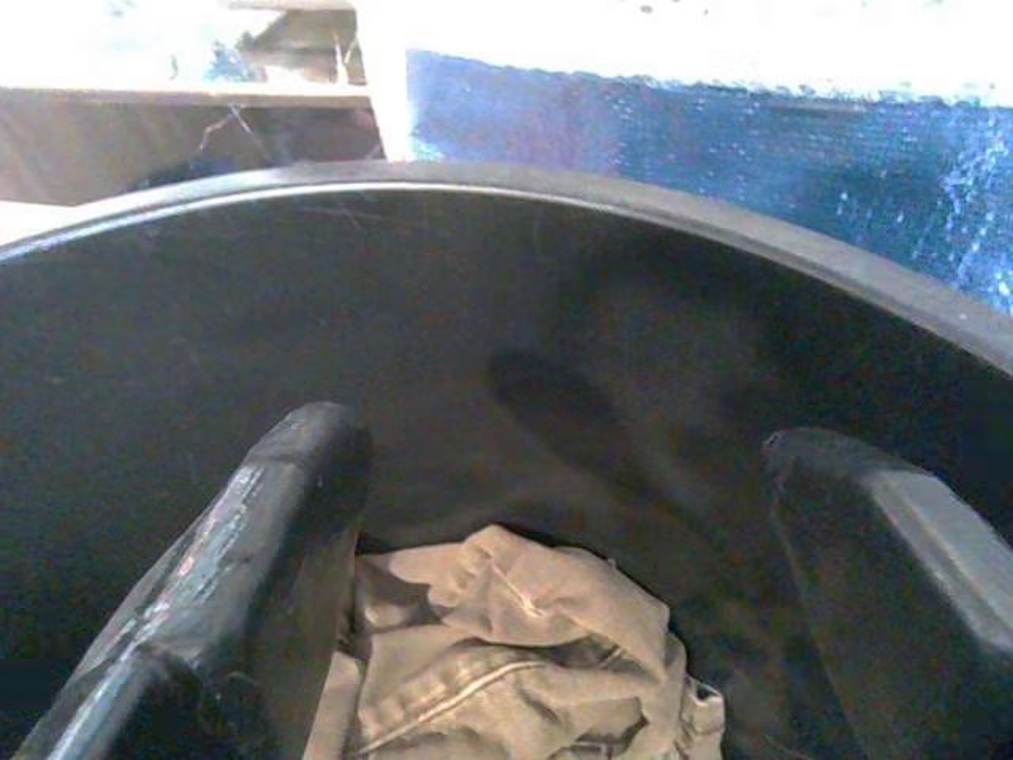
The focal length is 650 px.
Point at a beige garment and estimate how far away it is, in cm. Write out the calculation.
Position in the image: (507, 665)
Endpoints: (345, 642), (681, 642)
Apparent size = 681 - 345 = 336 px
Physical size ~ 11.8 cm
Depth = focal length * physical size / apparent size = 650 * 11.8 / 336 = 22.8 cm
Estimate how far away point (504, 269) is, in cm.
15.6
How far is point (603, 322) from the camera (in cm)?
15.7
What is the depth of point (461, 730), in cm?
20.4
